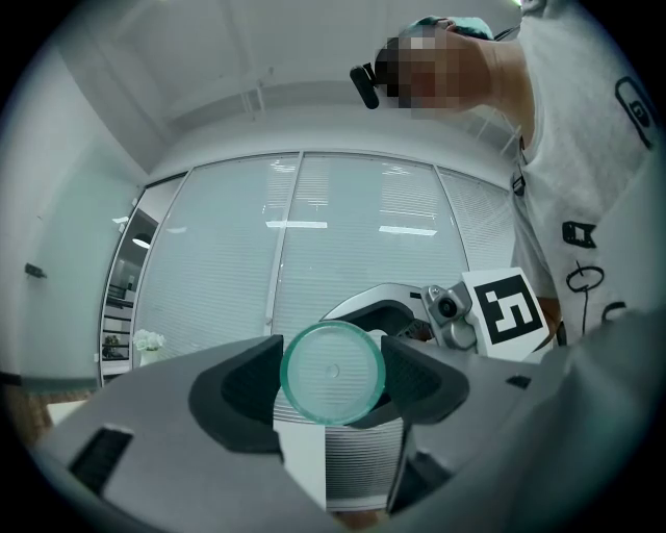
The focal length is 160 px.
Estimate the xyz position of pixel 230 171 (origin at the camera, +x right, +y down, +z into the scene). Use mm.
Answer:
(-819, -750, 1024)

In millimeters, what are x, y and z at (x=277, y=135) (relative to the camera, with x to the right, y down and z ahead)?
(-504, -1182, 1160)

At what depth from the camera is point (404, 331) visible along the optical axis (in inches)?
5.93

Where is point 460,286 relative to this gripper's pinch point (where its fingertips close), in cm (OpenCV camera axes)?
(10.9, -3.3, 0.9)

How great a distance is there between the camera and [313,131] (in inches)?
46.37

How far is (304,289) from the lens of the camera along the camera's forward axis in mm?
727

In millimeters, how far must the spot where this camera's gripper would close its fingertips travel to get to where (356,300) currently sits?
54

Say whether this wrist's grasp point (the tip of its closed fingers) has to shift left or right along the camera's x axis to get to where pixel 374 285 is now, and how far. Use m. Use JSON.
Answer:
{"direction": "right", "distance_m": 0.194}

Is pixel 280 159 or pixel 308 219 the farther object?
pixel 280 159

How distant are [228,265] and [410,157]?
1.54 m

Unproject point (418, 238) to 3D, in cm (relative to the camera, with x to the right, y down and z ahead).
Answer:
(50.0, -14.7, 83.2)

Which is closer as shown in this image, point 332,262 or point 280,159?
point 332,262

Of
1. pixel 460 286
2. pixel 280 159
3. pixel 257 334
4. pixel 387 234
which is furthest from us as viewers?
pixel 280 159

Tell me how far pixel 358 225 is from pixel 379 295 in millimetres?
743

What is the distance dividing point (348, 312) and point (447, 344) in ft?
0.32

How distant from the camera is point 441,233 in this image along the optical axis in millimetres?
849

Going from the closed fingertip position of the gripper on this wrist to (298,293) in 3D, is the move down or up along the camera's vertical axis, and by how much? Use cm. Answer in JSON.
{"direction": "down", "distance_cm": 8.3}

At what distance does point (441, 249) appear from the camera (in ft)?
2.67

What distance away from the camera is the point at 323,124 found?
1.23 metres

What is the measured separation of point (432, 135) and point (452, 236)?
1378 millimetres

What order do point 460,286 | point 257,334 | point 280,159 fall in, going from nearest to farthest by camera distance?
point 460,286
point 257,334
point 280,159

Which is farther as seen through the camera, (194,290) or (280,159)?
(280,159)

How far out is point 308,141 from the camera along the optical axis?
112.1cm

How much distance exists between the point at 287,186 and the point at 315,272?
24.21 inches

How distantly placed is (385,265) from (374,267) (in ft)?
0.20

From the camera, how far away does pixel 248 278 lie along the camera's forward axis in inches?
29.11

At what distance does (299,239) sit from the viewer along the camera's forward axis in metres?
0.81
